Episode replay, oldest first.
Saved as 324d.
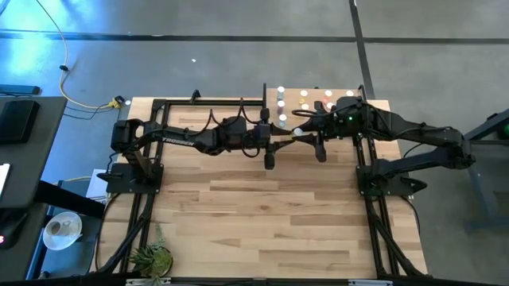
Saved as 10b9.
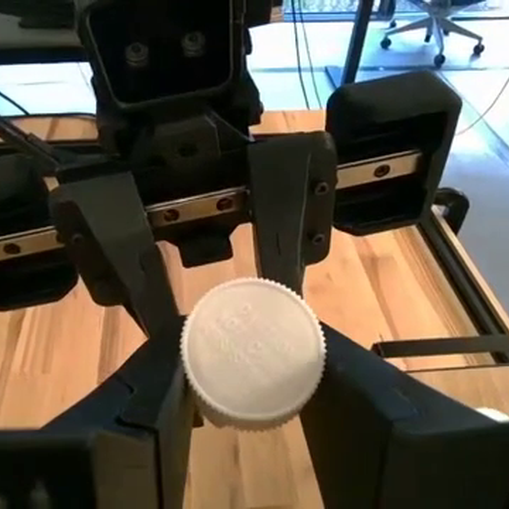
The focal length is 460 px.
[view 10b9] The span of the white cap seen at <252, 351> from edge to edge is 1.0 inches.
